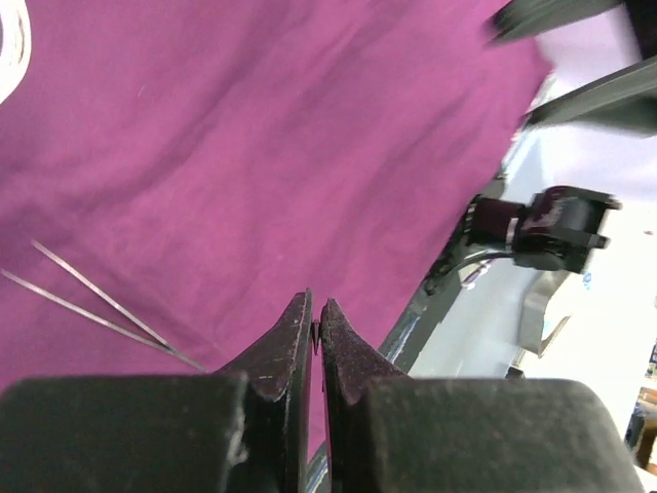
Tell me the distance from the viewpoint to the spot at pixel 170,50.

It's about 8.3 inches away.

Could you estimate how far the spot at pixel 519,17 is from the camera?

Approximately 5.1 inches.

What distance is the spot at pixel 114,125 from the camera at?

Depth: 7.8 inches.

